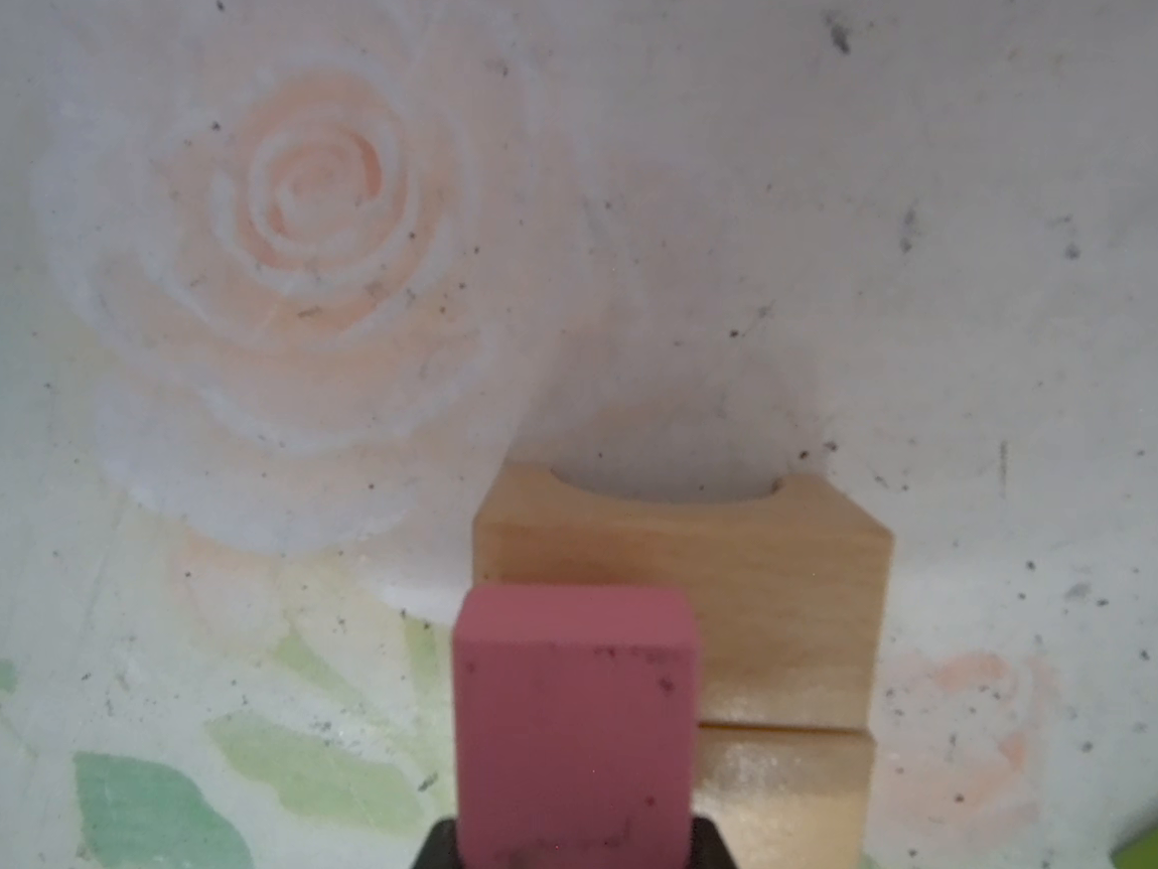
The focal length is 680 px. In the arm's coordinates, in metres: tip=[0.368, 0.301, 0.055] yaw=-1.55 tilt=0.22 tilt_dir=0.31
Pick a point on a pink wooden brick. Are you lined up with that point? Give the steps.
Pink wooden brick: pixel (574, 722)
Where the gripper would land: (566, 861)
Gap right in the image ≈ 0.002 m
Gap up in the image ≈ 0.027 m
Image right, in the arm's axes = (cos(yaw), sin(yaw)) = (cos(-1.55), sin(-1.55)) = (0.021, -1.000)
Image up, in the arm's axes = (-sin(yaw), cos(yaw)) = (1.000, 0.021)
Move = gap right × image right + gap up × image up = 0.002 × (0.021, -1.000) + 0.027 × (1.000, 0.021) = (0.027, -0.001) m
Target = tip + move = (0.368, 0.301) + (0.027, -0.001) = (0.395, 0.300) m
Distance to move = √(0.027² + (-0.001)²) = 0.027 m
Lined up (within 0.02 m)? 0.027 ≥ 0.02, so no
